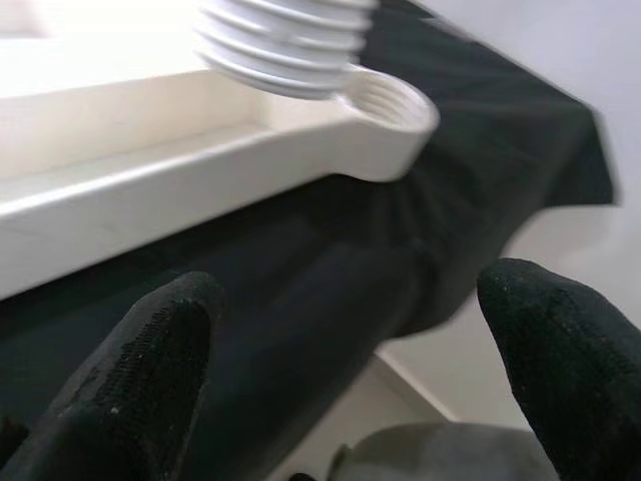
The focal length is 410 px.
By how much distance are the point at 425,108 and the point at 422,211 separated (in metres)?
0.065

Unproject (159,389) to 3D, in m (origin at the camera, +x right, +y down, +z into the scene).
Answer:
(-0.027, 0.025, 0.067)

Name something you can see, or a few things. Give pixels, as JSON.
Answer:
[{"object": "socket", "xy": [387, 114]}]

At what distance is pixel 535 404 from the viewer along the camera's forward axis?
0.077 m

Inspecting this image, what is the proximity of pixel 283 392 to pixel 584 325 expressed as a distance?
12.0 centimetres

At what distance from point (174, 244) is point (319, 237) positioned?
7.0cm

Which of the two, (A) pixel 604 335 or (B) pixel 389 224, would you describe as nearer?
(A) pixel 604 335

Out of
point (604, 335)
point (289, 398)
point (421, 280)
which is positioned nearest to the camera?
point (604, 335)

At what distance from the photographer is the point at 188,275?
0.096 meters

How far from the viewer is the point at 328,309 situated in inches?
7.39

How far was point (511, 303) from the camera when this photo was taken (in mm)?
85

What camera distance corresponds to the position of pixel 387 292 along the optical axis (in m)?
0.208

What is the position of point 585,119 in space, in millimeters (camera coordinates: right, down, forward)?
(294, -135, 457)

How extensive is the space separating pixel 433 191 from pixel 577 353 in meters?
0.205

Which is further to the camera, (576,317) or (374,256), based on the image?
(374,256)

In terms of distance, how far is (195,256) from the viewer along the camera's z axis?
0.585 ft

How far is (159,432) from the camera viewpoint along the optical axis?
65 mm

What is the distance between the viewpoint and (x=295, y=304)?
18.2 cm
